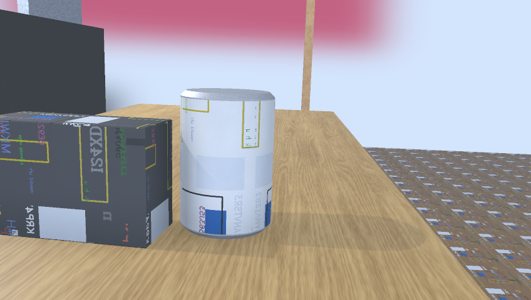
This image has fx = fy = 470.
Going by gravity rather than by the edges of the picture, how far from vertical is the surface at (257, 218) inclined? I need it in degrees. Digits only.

0

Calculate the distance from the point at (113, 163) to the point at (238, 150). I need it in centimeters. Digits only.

9

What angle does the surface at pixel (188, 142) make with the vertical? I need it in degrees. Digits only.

0

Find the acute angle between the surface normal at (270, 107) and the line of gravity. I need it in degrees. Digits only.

90

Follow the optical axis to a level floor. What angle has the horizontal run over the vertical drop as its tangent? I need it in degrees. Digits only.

80

